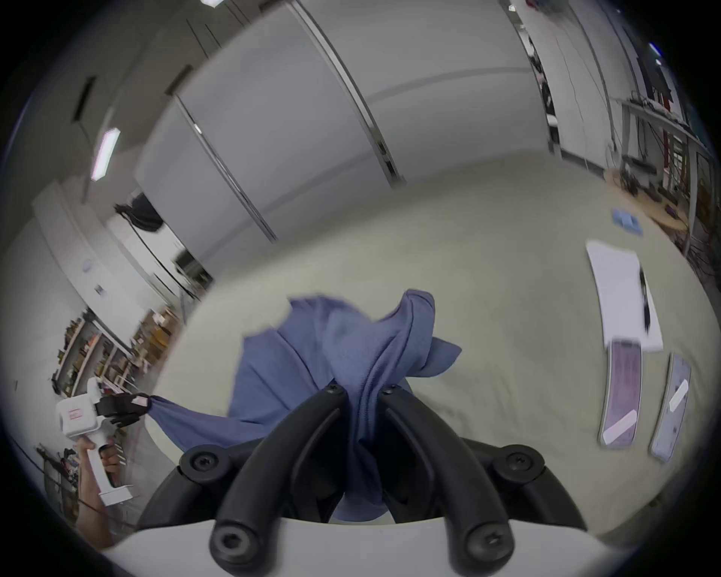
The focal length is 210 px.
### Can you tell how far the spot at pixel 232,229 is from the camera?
150.3 centimetres or so.

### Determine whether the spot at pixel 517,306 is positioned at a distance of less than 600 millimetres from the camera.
yes

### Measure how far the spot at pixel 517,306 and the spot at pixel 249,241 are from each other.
About 179.5 centimetres apart.

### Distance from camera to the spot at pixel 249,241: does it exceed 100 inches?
no

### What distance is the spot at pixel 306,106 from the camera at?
About 91.8 centimetres.

